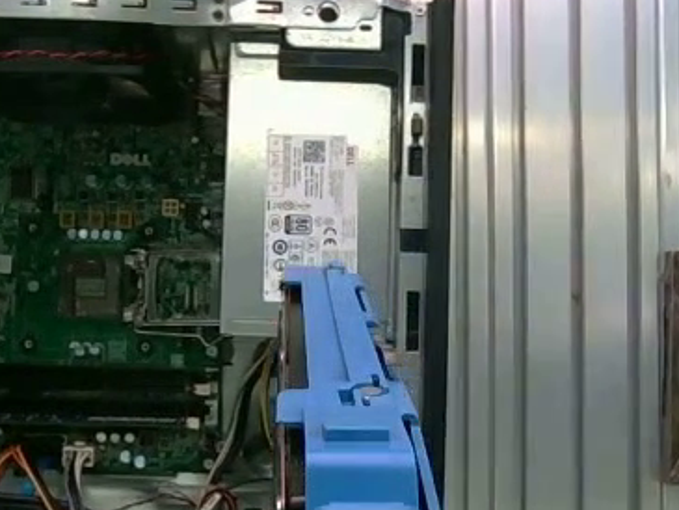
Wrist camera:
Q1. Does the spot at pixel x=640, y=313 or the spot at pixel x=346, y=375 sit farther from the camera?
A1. the spot at pixel x=640, y=313

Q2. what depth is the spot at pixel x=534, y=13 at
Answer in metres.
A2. about 0.530 metres

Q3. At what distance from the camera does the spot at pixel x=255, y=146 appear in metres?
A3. about 0.342 metres

